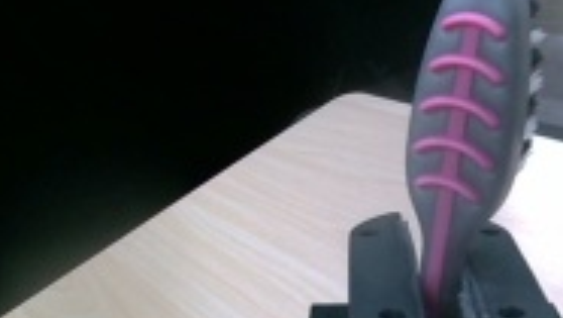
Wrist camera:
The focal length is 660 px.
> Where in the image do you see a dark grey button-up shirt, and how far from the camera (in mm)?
I can't see the dark grey button-up shirt here.
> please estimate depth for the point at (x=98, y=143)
approx. 1166 mm
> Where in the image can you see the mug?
There isn't a mug in this view.
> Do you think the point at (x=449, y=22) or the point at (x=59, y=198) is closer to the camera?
the point at (x=449, y=22)
